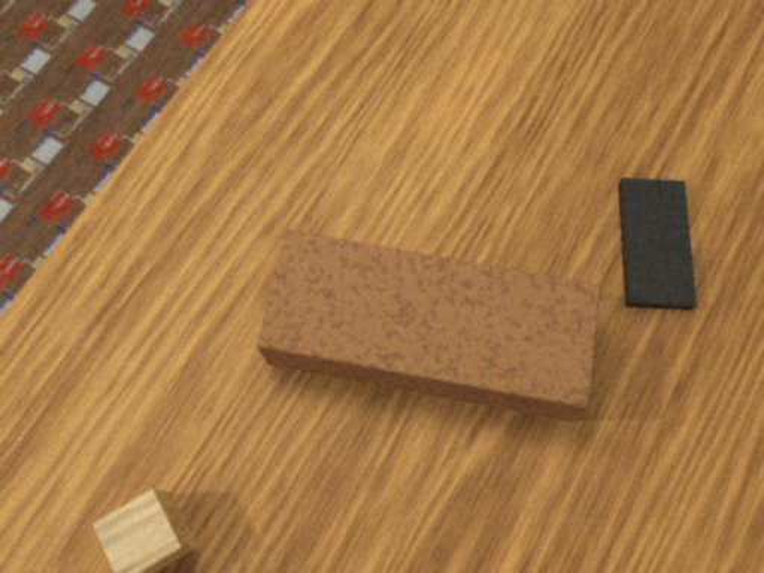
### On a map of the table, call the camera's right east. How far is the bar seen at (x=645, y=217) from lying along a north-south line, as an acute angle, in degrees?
3

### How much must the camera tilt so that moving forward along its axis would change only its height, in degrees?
19

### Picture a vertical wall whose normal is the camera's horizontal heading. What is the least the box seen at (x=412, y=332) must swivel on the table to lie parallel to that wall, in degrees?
11

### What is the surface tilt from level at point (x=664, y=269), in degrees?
0

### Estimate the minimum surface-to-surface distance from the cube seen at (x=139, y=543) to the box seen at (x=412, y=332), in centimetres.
7.7

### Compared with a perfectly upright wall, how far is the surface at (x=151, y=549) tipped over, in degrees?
90

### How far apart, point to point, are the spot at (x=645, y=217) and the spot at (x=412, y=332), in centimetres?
15.1

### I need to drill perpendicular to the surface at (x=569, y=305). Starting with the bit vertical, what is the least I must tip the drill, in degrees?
0

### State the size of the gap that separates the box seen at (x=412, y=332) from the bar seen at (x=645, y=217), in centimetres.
2.4

